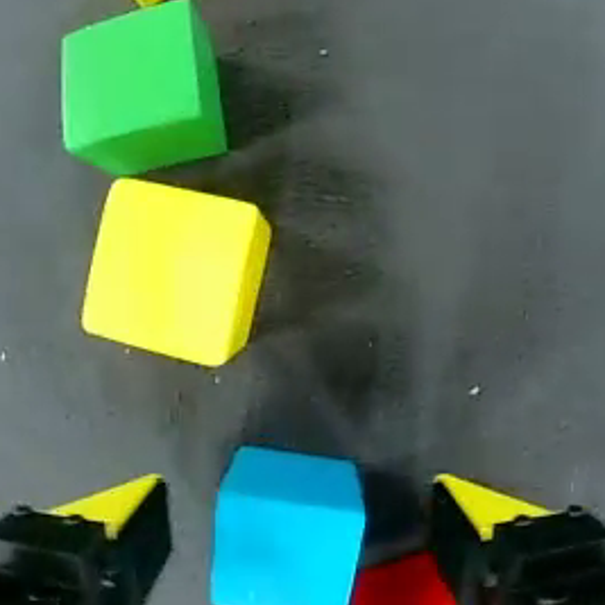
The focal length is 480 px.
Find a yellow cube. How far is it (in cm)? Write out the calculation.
Location: (177, 266)
Edge pixels: (157, 352), (194, 193)
Apparent span = sqrt((194 - 157)^2 + (352 - 193)^2) = 163 px
Physical span ≈ 3.0 cm
Depth = focal length * physical span / apparent span = 480 * 3.0 / 163 = 8.8 cm
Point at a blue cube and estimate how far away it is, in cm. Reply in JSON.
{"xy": [288, 508], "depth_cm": 8.7}
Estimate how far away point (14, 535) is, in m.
0.063
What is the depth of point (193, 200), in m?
0.082
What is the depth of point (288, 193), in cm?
11.2
